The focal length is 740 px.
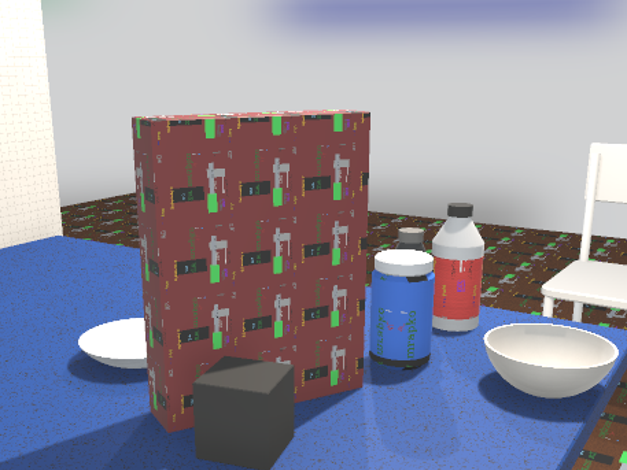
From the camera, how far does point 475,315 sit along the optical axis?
0.919 m

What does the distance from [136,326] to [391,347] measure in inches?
12.00

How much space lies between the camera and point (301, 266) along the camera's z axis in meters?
0.682

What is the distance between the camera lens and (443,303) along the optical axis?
35.89 inches

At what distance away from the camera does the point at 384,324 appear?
2.563ft

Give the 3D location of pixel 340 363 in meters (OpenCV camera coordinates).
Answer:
(0.027, 0.127, 0.726)

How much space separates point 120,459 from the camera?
599 mm

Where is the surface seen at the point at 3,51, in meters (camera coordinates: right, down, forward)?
(-0.537, -0.317, 1.298)

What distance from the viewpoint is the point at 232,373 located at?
1.988 ft

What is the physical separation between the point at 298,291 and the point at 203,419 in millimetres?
155

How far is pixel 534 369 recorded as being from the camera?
2.270 ft

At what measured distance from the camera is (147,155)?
603 mm

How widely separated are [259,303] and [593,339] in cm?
35.4

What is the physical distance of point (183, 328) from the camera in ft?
2.076

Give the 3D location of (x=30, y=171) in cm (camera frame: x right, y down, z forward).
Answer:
(-52.2, -11.6, 136.9)
